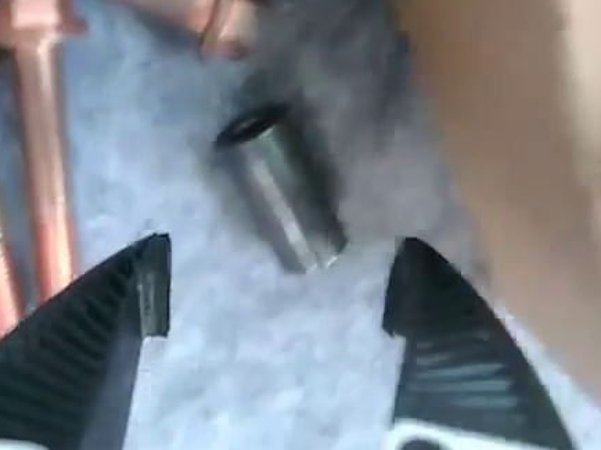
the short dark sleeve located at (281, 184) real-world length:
1.6 in
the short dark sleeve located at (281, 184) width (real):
0.8 in
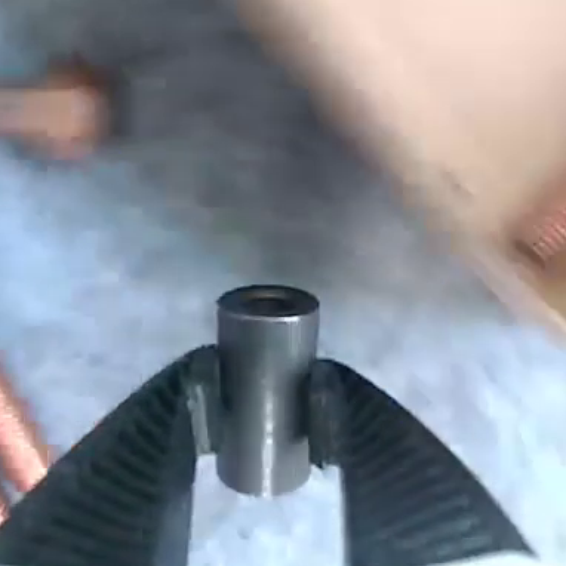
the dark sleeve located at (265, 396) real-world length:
1.4 in
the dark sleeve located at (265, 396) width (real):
0.6 in
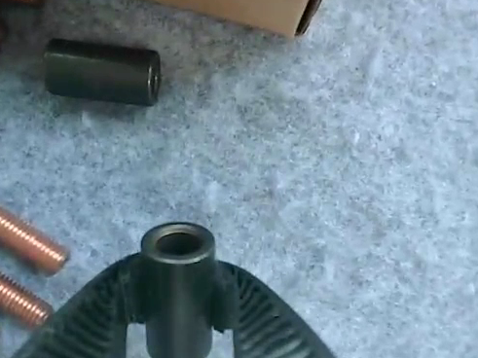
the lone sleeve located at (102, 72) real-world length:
1.4 in
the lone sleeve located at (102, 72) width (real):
0.7 in
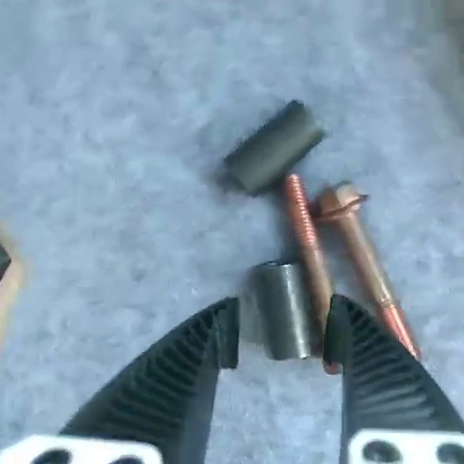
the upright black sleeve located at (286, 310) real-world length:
1.4 in
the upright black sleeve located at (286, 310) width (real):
0.8 in
